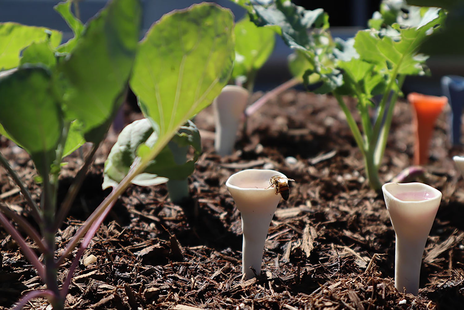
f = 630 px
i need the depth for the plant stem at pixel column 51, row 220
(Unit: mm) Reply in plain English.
In camera coordinates, the plant stem at pixel column 51, row 220 has a depth of 282mm.
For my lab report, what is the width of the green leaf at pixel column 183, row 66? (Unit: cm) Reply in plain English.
To fit around the green leaf at pixel column 183, row 66, the fingers should spread 4.0cm.
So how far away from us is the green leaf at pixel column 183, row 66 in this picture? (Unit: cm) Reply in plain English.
From the lens, the green leaf at pixel column 183, row 66 is about 27.6cm away.
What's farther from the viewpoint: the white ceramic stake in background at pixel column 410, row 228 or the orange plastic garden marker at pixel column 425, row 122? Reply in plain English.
Seen from the camera, of the white ceramic stake in background at pixel column 410, row 228 and the orange plastic garden marker at pixel column 425, row 122 the further one is the orange plastic garden marker.
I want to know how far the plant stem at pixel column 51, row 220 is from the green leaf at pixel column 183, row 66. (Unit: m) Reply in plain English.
Measured in 3D, the distance from the plant stem at pixel column 51, row 220 to the green leaf at pixel column 183, row 66 is 0.091m.
